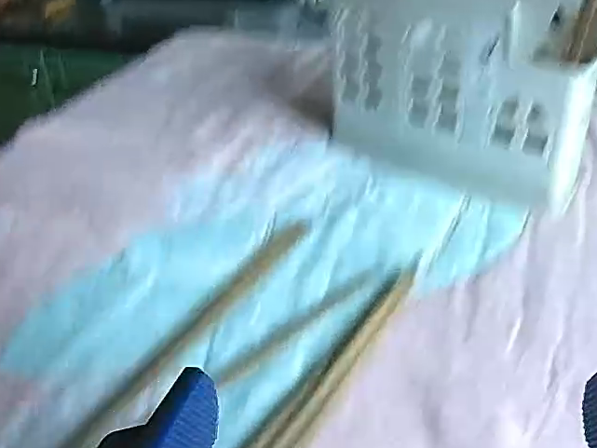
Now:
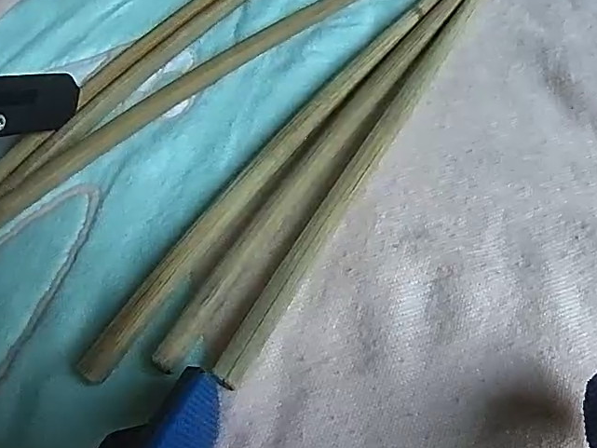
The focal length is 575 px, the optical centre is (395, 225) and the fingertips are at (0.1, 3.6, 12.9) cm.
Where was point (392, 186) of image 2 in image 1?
out of view
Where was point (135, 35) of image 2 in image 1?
[131, 360]
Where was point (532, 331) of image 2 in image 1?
out of view
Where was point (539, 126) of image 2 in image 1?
out of view
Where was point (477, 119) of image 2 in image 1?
out of view
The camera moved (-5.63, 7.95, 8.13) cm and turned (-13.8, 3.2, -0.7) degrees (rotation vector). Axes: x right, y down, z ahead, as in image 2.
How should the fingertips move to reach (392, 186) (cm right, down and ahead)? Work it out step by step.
Same point in image 1: out of view, so can't triangulate
Estimated depth ≈ 16.2 cm
Right of the camera = (x - centre x) · depth / focal length = (392 - 395) · 16.2 / 575 = -0.1 cm
Down from the camera = (y - centre y) · depth / focal length = (186 - 225) · 16.2 / 575 = -1.1 cm
Offset = (right, down, depth) - fingertips = (-0.1, -1.1, 16.2) - (0.1, 3.6, 12.9) = (-0.2, -4.7, 3.3) cm
Would the fingertips close on that exact spot? no
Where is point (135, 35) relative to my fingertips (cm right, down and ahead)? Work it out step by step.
Same point in image 1: (131, 360)
Lens distortion: too large to triangulate
Estimated depth ≈ 20.6 cm
Right of the camera ≈ -10.5 cm
Down from the camera ≈ -7.7 cm
Offset = (right, down, depth) - fingertips = (-10.5, -7.7, 20.6) - (0.1, 3.6, 12.9) = (-10.6, -11.3, 7.7) cm
Would the fingertips close on that exact spot? no
